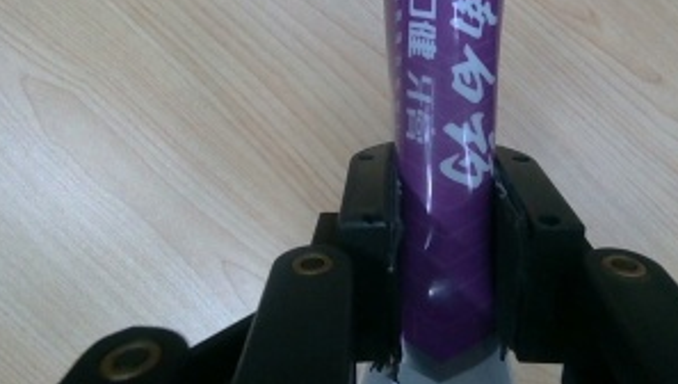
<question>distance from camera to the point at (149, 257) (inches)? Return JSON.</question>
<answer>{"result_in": 9.5}</answer>
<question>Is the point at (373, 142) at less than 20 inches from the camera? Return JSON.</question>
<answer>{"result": true}</answer>
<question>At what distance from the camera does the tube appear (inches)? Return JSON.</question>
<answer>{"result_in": 3.3}</answer>
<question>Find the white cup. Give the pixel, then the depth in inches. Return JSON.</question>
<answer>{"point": null, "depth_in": null}</answer>
